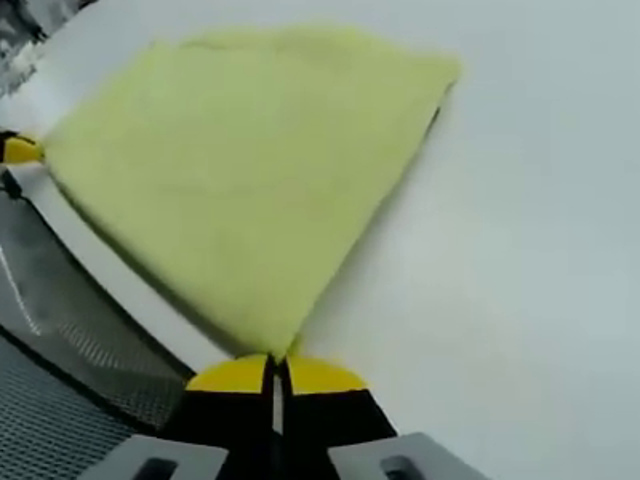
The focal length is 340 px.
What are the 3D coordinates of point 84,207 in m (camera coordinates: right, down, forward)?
(-0.185, -0.023, 0.220)

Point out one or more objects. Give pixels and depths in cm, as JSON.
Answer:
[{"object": "garment", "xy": [245, 168], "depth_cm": 18.1}]

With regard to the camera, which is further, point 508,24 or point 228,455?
point 508,24

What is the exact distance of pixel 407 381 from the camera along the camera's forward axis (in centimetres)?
12.0

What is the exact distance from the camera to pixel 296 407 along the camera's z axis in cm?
8.4

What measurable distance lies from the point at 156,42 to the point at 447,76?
364 millimetres

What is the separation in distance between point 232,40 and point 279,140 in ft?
0.576

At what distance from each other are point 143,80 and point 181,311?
0.885 ft

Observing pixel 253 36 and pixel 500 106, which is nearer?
pixel 500 106

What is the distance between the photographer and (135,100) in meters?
0.274

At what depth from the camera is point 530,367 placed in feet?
0.354

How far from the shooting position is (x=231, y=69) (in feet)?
0.818

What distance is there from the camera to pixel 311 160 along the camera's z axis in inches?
6.80

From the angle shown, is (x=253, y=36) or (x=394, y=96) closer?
(x=394, y=96)

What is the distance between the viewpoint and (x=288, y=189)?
16.6cm

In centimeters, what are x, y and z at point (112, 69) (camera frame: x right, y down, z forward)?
(-29.0, -24.0, 37.0)

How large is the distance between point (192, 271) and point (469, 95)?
0.187m

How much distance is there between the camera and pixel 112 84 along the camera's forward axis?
0.319m
